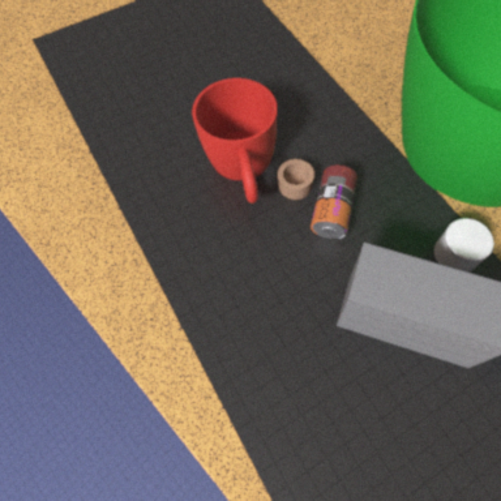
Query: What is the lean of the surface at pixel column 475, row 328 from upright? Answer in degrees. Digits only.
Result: 90
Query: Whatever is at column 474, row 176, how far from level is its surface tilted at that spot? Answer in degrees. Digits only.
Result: 78
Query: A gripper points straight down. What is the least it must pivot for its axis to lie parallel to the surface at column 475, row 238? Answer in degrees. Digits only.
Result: 90
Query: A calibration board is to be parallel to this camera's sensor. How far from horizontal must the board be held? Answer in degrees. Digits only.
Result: 25
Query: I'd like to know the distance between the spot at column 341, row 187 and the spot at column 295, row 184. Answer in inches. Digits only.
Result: 2.2
